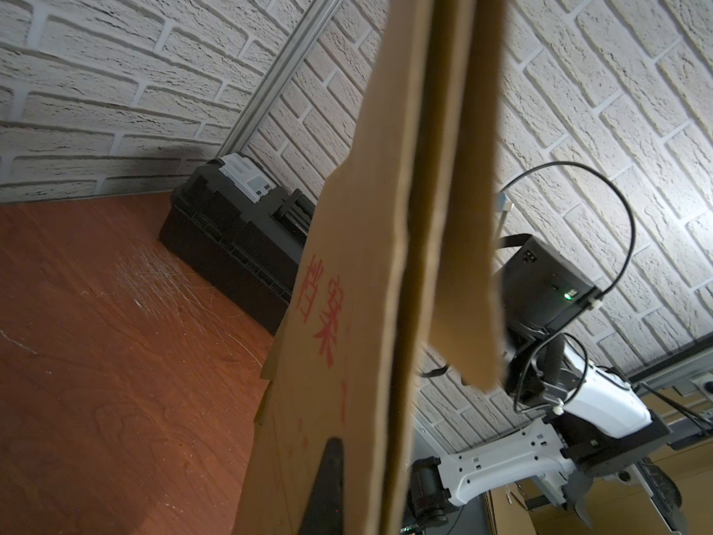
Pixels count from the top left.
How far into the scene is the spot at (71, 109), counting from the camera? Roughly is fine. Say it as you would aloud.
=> Sixteen inches.
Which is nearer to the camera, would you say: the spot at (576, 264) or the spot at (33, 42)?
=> The spot at (33, 42).
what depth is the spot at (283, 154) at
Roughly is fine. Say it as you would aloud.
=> Twenty-nine inches.
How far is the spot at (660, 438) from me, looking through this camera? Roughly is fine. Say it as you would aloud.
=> Fifteen inches.
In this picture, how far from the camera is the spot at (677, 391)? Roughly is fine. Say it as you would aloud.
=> Twenty-six inches.
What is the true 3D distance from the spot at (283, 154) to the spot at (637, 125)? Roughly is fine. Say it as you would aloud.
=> Twenty-eight inches.
